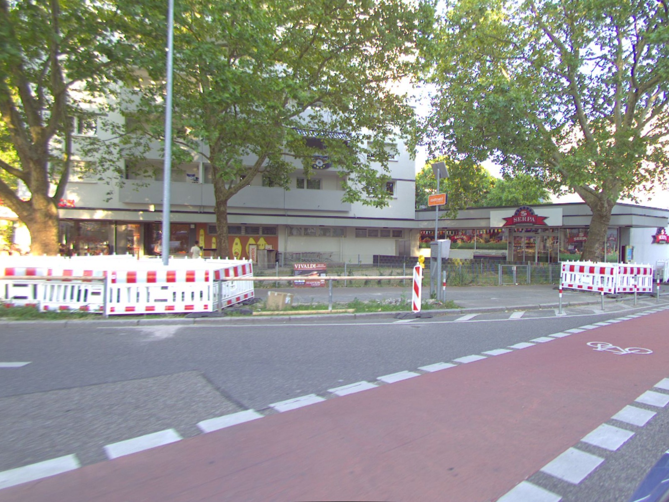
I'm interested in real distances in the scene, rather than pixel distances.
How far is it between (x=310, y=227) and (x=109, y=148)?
538 inches

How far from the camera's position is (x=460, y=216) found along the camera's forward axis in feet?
98.6

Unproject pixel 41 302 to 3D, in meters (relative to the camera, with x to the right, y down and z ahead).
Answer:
(-6.22, 1.05, 9.00)

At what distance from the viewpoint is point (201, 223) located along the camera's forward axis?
27856 mm

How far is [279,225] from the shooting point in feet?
95.8

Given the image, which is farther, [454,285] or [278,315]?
[454,285]

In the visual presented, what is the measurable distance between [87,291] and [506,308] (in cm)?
1223

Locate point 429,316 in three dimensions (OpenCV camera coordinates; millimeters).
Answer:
(2182, 1454, 9500)

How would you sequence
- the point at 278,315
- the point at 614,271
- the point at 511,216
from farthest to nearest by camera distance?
the point at 511,216, the point at 614,271, the point at 278,315

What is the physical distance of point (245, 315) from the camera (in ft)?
29.3

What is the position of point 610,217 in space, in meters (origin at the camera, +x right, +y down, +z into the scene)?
(13.91, -1.64, 20.53)

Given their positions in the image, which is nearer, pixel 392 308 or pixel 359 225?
pixel 392 308

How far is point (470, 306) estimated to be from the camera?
35.6 ft

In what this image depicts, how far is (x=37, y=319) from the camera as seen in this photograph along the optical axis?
8234 mm

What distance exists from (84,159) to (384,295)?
2273cm

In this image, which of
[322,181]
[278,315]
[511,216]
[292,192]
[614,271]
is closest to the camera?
[278,315]

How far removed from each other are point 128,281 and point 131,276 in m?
0.12

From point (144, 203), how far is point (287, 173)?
32.3 ft

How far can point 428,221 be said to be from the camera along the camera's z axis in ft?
97.0

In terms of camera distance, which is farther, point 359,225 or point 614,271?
point 359,225

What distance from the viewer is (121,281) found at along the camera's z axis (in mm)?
8922

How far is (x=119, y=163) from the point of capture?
2648 cm

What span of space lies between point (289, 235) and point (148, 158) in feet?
33.6
